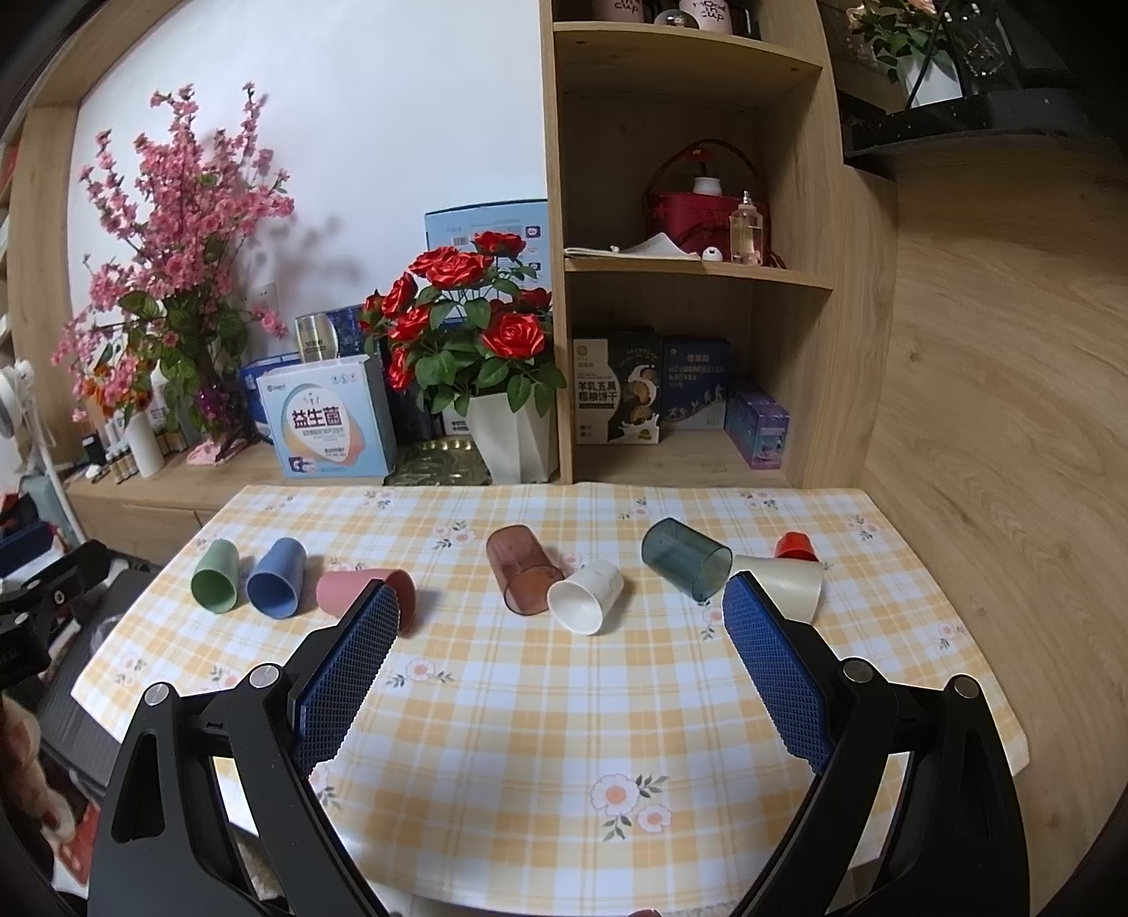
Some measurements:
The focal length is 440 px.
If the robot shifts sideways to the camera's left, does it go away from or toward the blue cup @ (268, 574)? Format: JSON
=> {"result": "toward"}
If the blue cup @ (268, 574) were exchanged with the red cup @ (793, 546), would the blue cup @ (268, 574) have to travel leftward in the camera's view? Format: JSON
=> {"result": "no"}
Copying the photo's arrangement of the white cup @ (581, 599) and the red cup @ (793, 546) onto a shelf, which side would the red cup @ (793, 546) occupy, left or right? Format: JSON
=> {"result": "right"}
